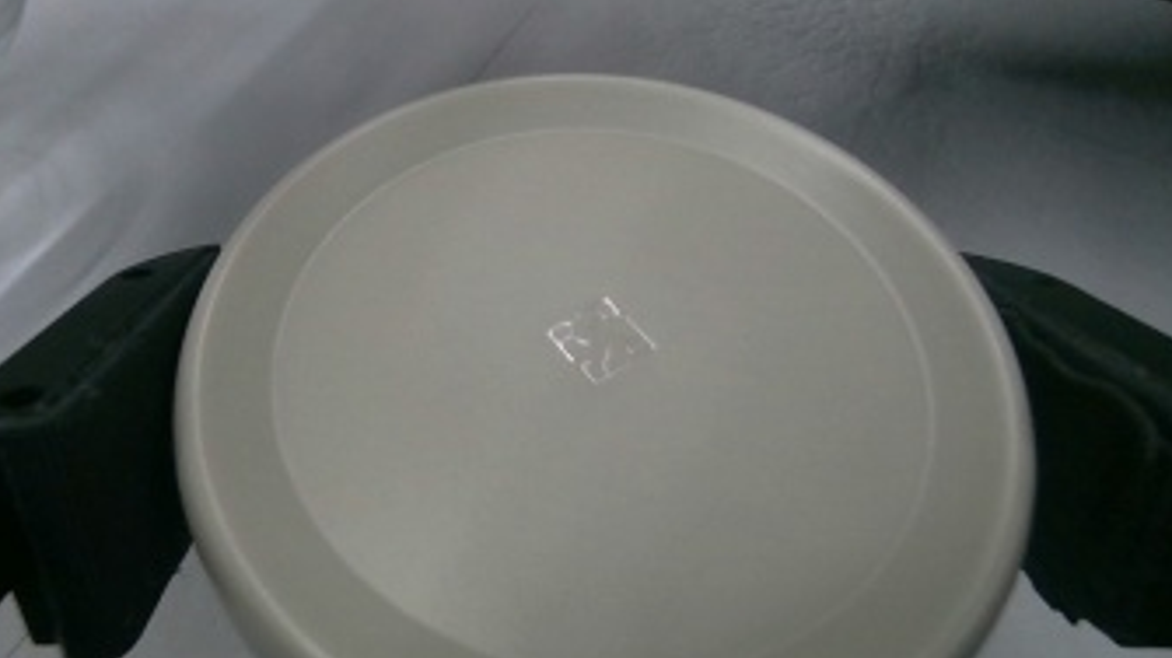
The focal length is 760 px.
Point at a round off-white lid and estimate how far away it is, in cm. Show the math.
Pixel: (606, 453)
Edges: (180, 425), (1026, 425)
Size in the image = 1026 − 180 = 846 px
True size ≈ 8.0 cm
Depth = focal length × true size / size in the image = 760 × 8.0 / 846 = 7.2 cm
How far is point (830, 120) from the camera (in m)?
0.186
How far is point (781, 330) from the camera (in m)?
0.079
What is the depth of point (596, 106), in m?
0.093
